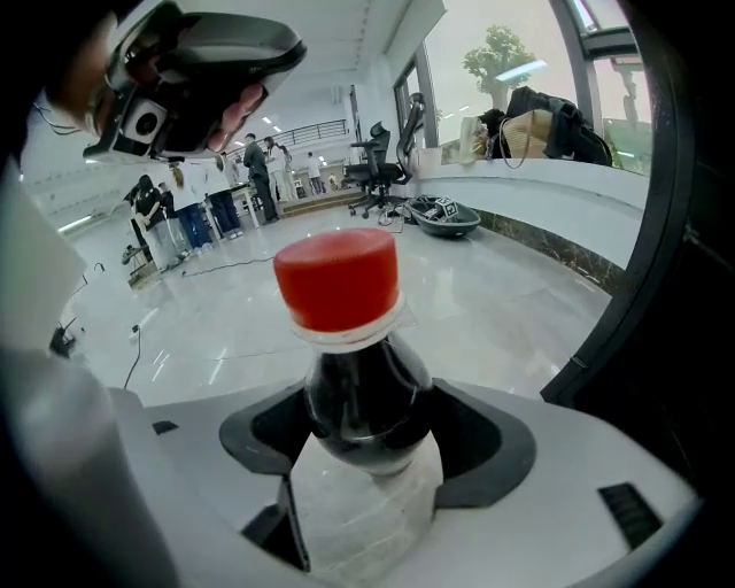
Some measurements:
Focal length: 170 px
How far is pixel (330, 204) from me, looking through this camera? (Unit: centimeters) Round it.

Approx. 295 cm.

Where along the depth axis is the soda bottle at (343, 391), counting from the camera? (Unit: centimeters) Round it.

Approx. 7 cm.

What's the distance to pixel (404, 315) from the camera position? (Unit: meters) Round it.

Approx. 0.38 m.

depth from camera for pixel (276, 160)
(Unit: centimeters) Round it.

Approx. 275 cm.

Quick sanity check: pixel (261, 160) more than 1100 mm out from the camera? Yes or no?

Yes.

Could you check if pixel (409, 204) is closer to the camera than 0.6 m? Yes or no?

No.

